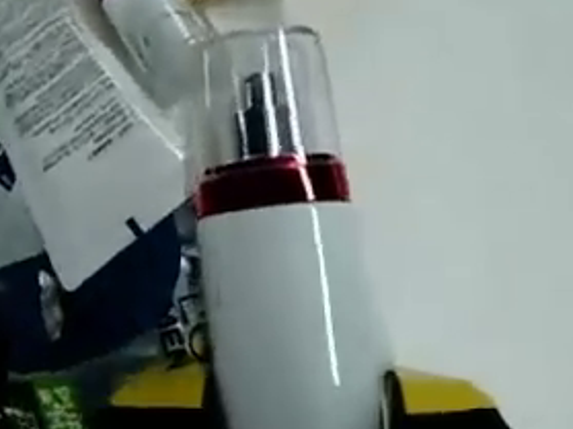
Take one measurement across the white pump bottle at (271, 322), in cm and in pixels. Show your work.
Real size ≈ 3.8 cm
Edges: (210, 331), (375, 308)
Apparent size = √((375 - 210)² + (331 - 308)²) = 167 px
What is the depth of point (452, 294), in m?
0.125
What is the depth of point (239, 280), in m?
0.091
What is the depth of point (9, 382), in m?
0.112
